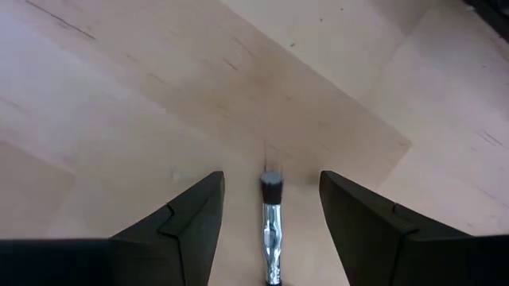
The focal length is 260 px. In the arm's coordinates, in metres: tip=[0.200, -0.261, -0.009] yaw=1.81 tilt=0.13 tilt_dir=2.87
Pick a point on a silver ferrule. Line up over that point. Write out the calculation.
Silver ferrule: pixel (273, 230)
Going straight down, the gripper lands at: (276, 180)
Gap right in the image: about -0.001 m
Gap up in the image: about -0.025 m
Image right, in the arm's axes = (cos(yaw), sin(yaw)) = (cos(1.81), sin(1.81)) = (-0.237, 0.972)
Image up, in the arm's axes = (-sin(yaw), cos(yaw)) = (-0.972, -0.237)
Move = gap right * image right + gap up * image up = -0.001 * (-0.237, 0.972) + (-0.025) * (-0.972, -0.237) = (0.025, 0.005) m
Target = tip + move = (0.200, -0.261) + (0.025, 0.005) = (0.225, -0.256) m
Distance to move = sqrt(0.025^2 + 0.005^2) = 0.025 m
Lined up already (within 0.02 m)? 0.025 >= 0.02, so no
